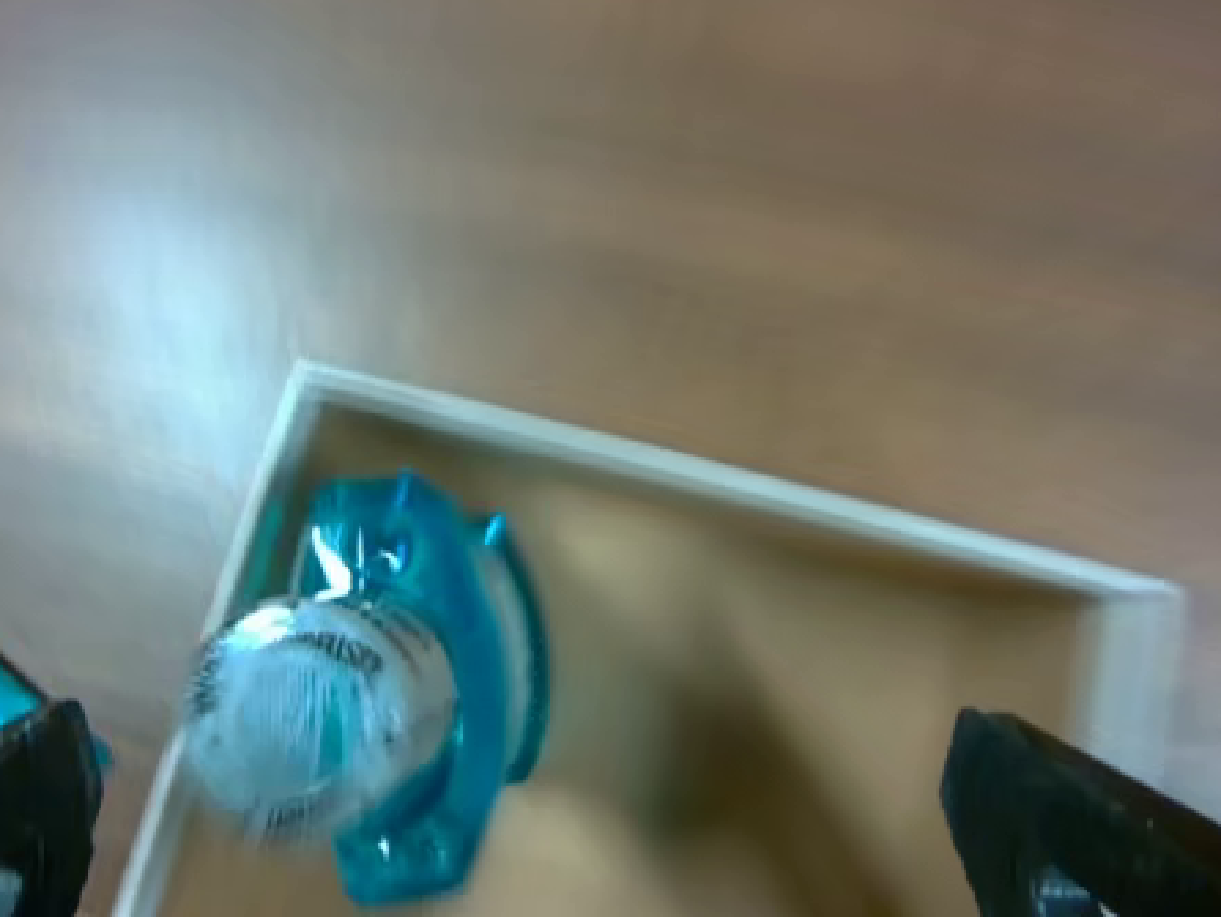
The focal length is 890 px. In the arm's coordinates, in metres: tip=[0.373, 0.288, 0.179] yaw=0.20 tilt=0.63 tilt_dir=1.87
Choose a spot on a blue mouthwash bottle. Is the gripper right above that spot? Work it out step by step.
Blue mouthwash bottle: at (370, 685)
Going straight down, the gripper lands at: (587, 651)
Error right in the image ~ -0.024 m
Error up in the image ~ 0.005 m (measured parallel to the ground, though from here the point appears below the landing spot)
Image right, in the arm's axes = (cos(yaw), sin(yaw)) = (cos(0.20), sin(0.20)) = (0.980, 0.199)
Image up, in the arm's axes = (-sin(yaw), cos(yaw)) = (-0.199, 0.980)
Move = error right * image right + error up * image up = -0.024 * (0.980, 0.199) + 0.005 * (-0.199, 0.980) = (-0.025, 0.000) m
Target = tip + move = (0.373, 0.288) + (-0.025, 0.000) = (0.348, 0.288) m
Distance to move = sqrt((-0.025)**2 + 0.000**2) = 0.025 m
Lined up (within 0.02 m)? 0.025 >= 0.02, so no
